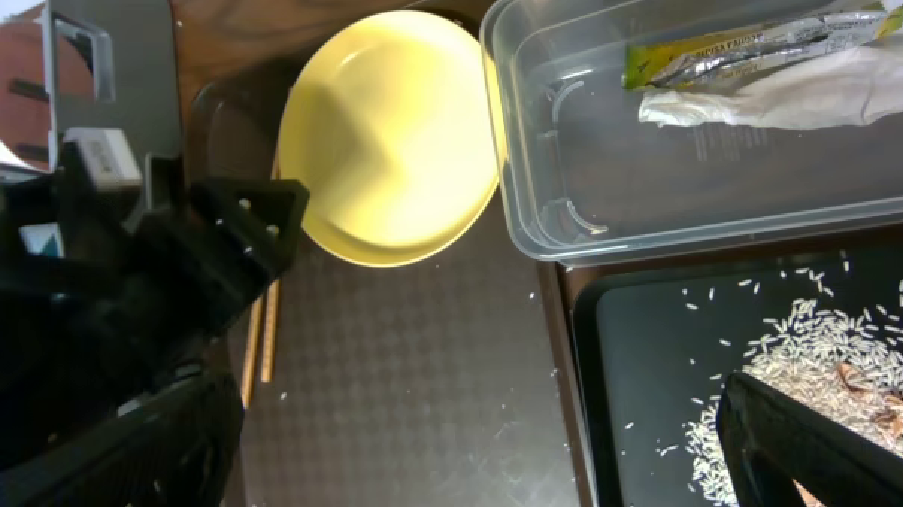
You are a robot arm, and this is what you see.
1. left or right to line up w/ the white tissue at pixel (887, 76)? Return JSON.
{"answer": "right"}
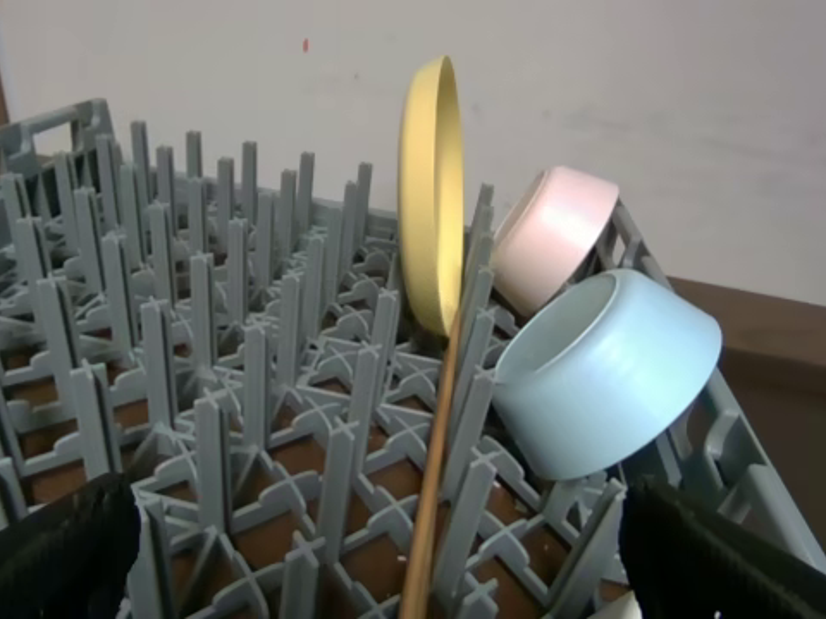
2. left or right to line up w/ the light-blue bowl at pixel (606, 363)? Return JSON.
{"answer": "right"}
